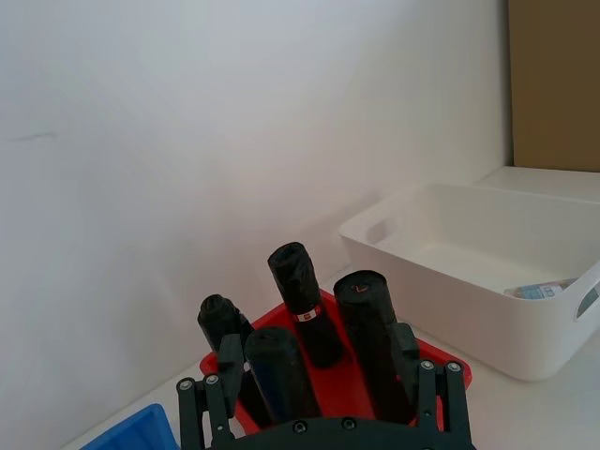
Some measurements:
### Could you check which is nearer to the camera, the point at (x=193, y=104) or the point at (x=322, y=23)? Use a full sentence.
In the comparison between the point at (x=193, y=104) and the point at (x=322, y=23), the closer to the camera is the point at (x=193, y=104).

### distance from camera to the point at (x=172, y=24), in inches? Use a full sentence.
The point at (x=172, y=24) has a depth from the camera of 17.1 inches.

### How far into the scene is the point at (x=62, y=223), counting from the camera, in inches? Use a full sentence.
The distance from the camera to the point at (x=62, y=223) is 16.0 inches.

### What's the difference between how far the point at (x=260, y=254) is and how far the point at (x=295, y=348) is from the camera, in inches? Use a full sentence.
How much farther the point at (x=260, y=254) is than the point at (x=295, y=348) from the camera: 10.8 inches.

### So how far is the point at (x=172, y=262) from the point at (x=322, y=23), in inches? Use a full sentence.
Measured in 3D, the distance from the point at (x=172, y=262) to the point at (x=322, y=23) is 15.8 inches.

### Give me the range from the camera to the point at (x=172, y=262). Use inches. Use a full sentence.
The estimated depth of the point at (x=172, y=262) from the camera is 18.9 inches.

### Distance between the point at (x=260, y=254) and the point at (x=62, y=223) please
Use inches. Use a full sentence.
The direct distance between the point at (x=260, y=254) and the point at (x=62, y=223) works out to 10.0 inches.

